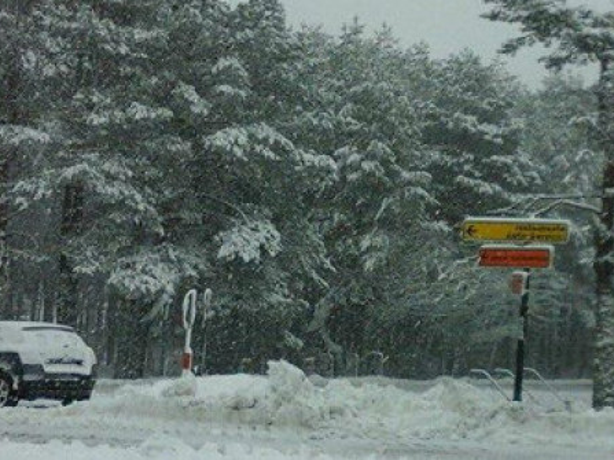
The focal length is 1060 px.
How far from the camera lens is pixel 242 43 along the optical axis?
31.5 m

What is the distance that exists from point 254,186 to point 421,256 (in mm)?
7431

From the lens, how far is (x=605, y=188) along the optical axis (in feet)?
70.1

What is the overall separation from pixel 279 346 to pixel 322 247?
3.67 meters

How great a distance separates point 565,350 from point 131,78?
2866cm

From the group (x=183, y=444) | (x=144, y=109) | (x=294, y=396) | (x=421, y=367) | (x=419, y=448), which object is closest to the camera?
(x=183, y=444)

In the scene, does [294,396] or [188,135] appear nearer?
[294,396]

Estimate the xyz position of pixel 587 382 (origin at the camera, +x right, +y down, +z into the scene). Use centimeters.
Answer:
(1120, 610, 4171)

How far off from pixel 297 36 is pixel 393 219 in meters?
7.02

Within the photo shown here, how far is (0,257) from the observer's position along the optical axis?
2710 cm

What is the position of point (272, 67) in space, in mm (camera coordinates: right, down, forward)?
(-1028, -4901, 32189)

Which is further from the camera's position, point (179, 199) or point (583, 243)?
point (583, 243)

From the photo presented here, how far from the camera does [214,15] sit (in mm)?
31369

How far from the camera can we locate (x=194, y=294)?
17.4 m

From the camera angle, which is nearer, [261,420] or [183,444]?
[183,444]

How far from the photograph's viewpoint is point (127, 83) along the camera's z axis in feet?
95.2

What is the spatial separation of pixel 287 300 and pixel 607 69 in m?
15.2

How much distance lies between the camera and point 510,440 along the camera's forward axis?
13.7 metres

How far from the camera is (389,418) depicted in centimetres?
1510

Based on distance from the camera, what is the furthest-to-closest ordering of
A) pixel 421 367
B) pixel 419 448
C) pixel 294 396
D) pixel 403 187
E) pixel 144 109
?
pixel 421 367
pixel 403 187
pixel 144 109
pixel 294 396
pixel 419 448

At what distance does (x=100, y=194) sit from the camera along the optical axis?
89.0 feet

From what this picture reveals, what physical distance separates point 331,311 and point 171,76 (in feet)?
41.8

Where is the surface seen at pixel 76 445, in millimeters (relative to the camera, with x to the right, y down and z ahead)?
(-2165, 2031, 10159)
